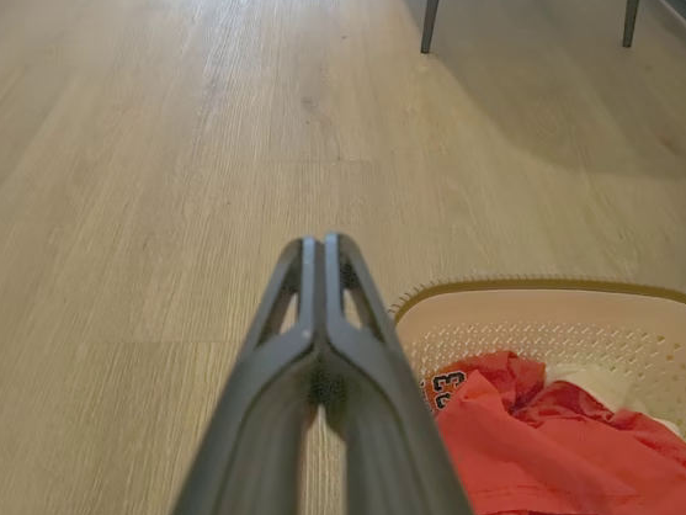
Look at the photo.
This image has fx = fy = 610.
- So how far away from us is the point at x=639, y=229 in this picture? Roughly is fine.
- Approx. 78 cm
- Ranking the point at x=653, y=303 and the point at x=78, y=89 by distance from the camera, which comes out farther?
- The point at x=78, y=89
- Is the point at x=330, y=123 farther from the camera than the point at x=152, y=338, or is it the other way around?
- The point at x=330, y=123
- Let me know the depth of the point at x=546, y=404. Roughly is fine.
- Approx. 56 cm
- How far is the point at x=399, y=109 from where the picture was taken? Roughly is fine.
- Approx. 98 cm
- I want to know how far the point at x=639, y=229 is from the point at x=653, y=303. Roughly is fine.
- Approx. 30 cm
